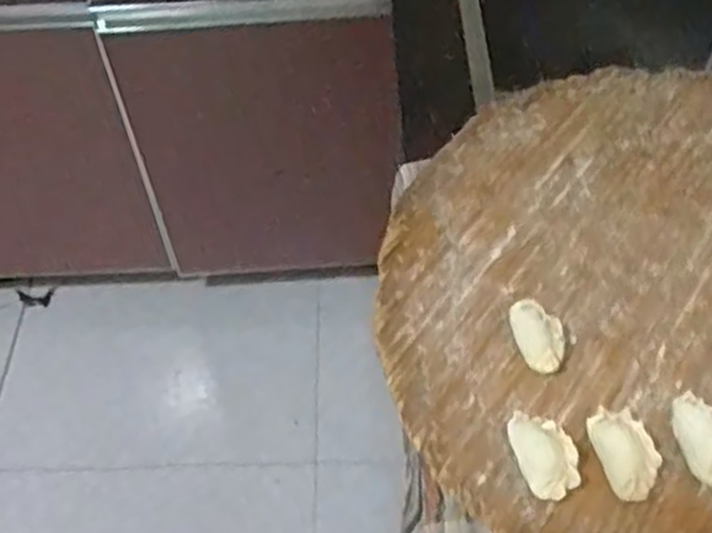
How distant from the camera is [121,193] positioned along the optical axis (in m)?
1.58

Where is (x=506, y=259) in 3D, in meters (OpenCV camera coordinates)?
(0.111, -0.005, 0.616)

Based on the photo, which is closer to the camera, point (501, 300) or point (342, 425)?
point (501, 300)

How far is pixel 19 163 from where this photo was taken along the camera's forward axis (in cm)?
151.9

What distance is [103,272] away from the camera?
66.12 inches

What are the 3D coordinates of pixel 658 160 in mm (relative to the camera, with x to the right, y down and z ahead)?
(244, -86, 673)

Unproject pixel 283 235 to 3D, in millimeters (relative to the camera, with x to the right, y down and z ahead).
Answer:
(-140, -60, 1607)

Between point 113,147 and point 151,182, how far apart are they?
99 millimetres

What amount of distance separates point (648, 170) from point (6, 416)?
1.29 meters

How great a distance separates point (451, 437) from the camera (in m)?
0.52

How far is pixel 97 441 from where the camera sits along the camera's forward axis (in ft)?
5.03

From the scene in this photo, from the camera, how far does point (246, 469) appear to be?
1541mm

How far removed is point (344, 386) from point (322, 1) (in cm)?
72.5

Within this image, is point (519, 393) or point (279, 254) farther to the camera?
point (279, 254)

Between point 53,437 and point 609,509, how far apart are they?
126.7 centimetres

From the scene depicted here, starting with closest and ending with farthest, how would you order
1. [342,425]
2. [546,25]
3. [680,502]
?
1. [680,502]
2. [546,25]
3. [342,425]

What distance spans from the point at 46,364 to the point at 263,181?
55.8 cm

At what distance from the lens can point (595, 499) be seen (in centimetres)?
50.1

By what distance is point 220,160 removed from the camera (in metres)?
1.48

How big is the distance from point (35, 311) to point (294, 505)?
650 millimetres

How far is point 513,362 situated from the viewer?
0.56 metres

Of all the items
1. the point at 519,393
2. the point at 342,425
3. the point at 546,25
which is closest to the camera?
the point at 519,393

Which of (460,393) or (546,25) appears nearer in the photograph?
(460,393)
